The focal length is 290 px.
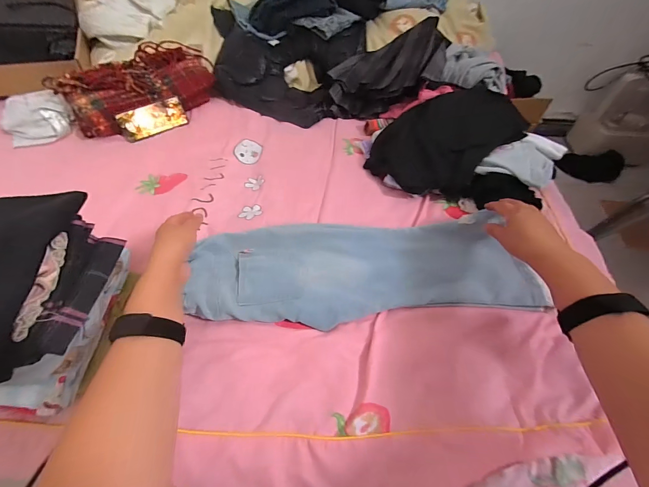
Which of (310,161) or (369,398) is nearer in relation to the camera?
(369,398)

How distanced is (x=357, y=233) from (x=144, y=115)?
2.111 feet

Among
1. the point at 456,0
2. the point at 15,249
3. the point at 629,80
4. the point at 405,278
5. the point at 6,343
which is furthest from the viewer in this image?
the point at 629,80

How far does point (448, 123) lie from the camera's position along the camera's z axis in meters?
0.600

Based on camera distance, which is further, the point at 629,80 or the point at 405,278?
the point at 629,80

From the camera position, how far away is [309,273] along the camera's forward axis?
0.487 meters

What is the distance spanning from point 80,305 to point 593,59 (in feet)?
6.487

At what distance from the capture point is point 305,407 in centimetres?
38.0

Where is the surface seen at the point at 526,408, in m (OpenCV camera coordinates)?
(0.260, 0.212, 0.375)

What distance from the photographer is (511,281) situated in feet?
1.522

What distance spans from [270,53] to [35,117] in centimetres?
63.6

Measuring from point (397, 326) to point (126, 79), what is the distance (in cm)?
87.8

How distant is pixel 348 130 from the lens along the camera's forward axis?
0.761 metres

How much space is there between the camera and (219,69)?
825mm

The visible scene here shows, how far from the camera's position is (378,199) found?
0.598 metres

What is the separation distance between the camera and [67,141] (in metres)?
0.725

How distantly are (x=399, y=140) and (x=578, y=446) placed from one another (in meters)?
0.535

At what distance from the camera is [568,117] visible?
4.734 ft

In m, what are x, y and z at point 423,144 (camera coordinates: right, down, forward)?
(0.204, -0.204, 0.598)

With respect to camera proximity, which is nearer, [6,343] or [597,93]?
[6,343]

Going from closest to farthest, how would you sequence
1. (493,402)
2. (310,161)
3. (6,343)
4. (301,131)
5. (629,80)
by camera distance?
(6,343)
(493,402)
(310,161)
(301,131)
(629,80)

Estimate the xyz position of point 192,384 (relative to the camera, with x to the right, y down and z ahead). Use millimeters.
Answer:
(-168, 180, 370)

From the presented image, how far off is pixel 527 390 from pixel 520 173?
0.352m
